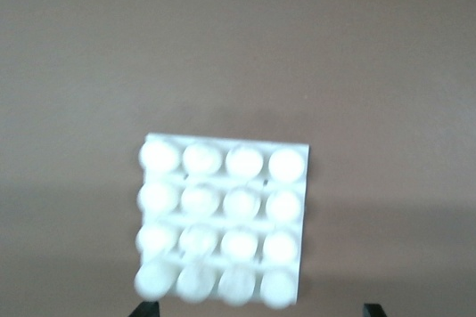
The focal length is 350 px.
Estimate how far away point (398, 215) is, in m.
0.28
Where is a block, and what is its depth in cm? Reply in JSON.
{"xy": [220, 201], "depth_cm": 27.6}
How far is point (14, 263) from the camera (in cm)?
28.6
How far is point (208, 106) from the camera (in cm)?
27.4
